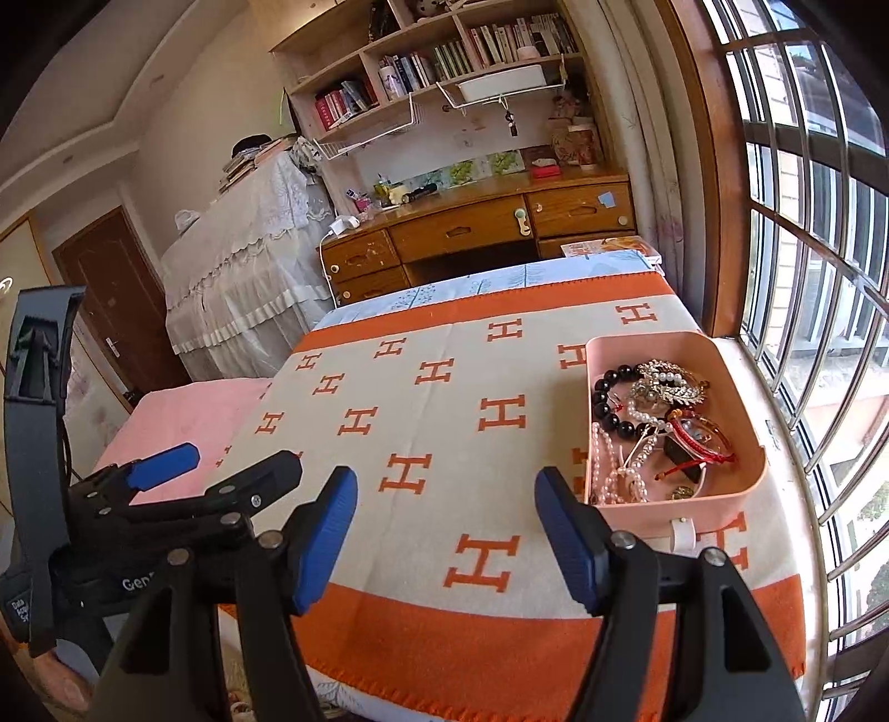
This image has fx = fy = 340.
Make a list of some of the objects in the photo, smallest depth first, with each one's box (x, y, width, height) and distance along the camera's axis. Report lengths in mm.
pink jewelry box: [586, 331, 181, 207]; 178 mm
black bead bracelet: [591, 364, 59, 76]; 259 mm
wooden desk: [321, 168, 315, 136]; 1018 mm

